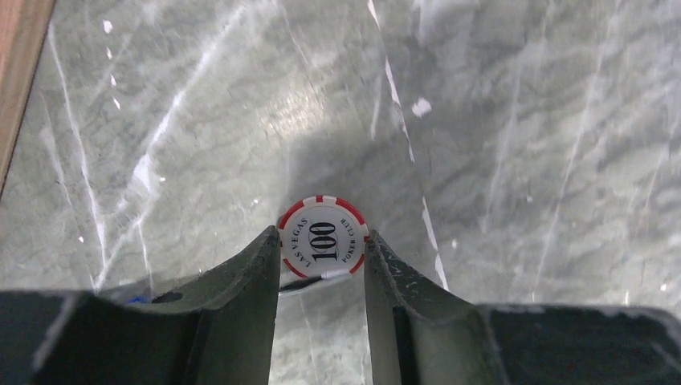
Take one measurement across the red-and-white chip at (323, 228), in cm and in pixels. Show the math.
Physical size ≈ 3.4 cm
Edges: (320, 195), (327, 271)
Size in pixels = √((327 − 320)² + (271 − 195)²) = 76 px
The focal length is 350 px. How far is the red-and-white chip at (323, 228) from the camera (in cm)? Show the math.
Depth = focal length × physical size / size in pixels = 350 × 3.4 / 76 = 15.7 cm
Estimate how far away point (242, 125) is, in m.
0.143
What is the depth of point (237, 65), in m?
0.137
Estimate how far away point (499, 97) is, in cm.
13.6
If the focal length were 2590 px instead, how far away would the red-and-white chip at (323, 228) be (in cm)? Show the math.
Depth = focal length × physical size / size in pixels = 2590 × 3.4 / 76 = 115.9 cm
